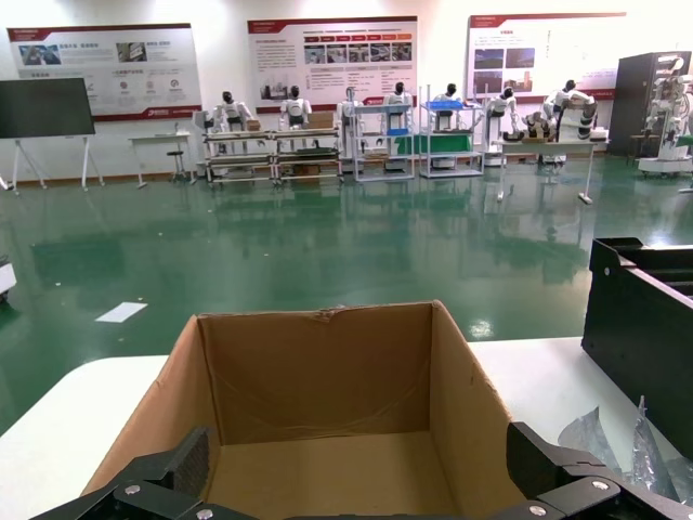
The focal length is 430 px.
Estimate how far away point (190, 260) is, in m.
3.41
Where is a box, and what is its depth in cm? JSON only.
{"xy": [362, 411], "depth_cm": 45.7}
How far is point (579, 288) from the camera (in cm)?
264.4
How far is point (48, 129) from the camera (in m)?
5.60
